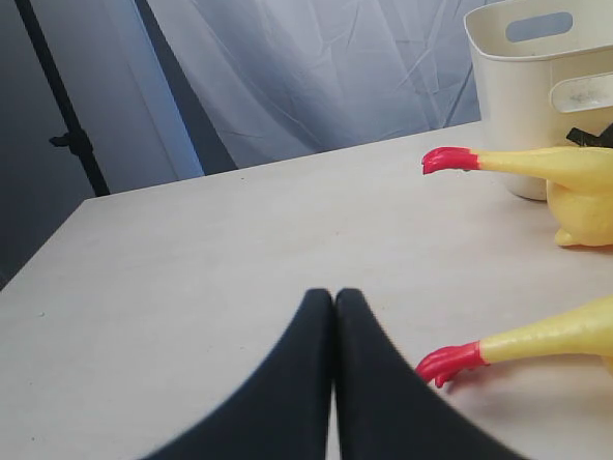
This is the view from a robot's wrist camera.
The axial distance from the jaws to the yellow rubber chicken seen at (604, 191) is 25.5 cm.
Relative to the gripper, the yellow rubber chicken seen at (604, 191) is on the right.
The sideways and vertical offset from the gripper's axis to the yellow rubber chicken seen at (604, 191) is 20.1 cm right and 6.4 cm down.
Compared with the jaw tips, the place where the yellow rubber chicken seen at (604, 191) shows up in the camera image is higher.
